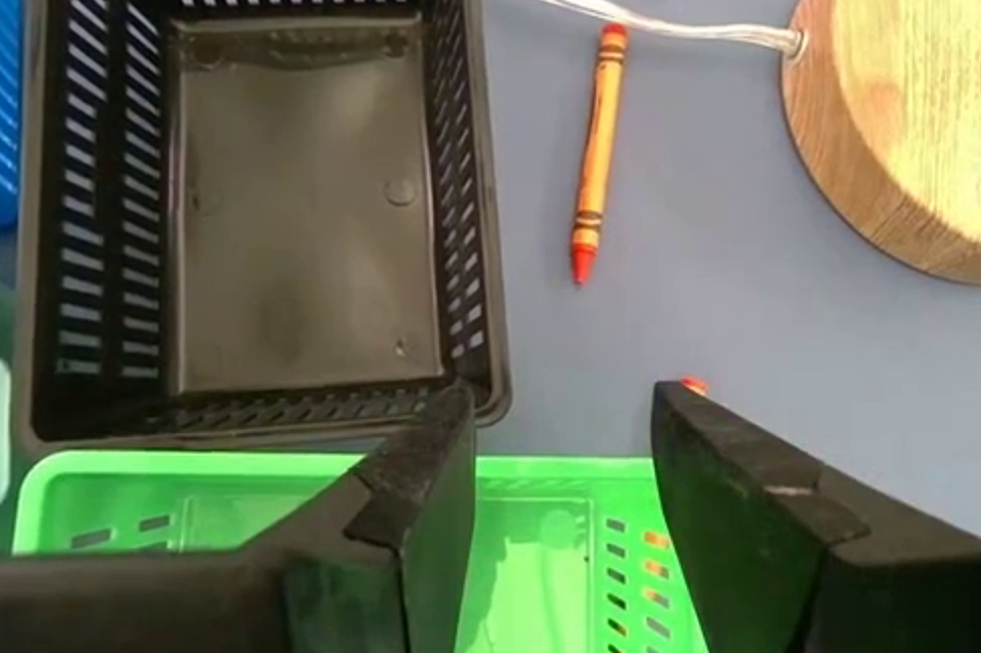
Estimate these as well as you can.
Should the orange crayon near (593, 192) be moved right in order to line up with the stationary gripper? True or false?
false
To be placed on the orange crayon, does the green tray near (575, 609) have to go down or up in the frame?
up
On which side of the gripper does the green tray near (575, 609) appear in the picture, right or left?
right
